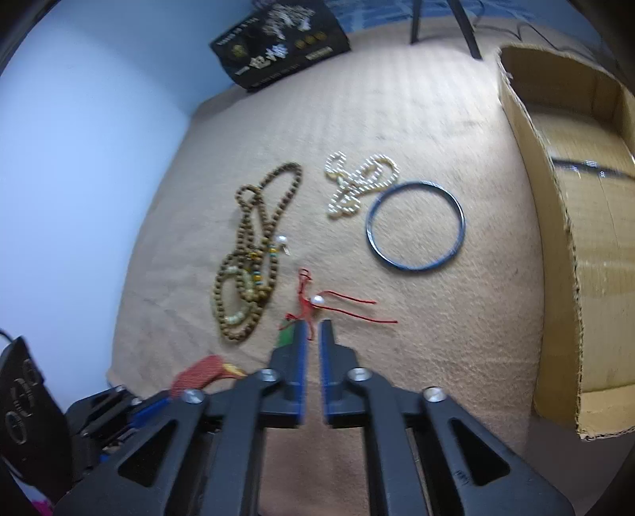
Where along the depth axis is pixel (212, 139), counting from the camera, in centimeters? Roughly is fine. About 41 cm from the camera.
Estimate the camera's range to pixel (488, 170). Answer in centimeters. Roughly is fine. Approximately 14 cm.
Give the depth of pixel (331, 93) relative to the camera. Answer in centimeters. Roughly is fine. 27 cm, roughly.
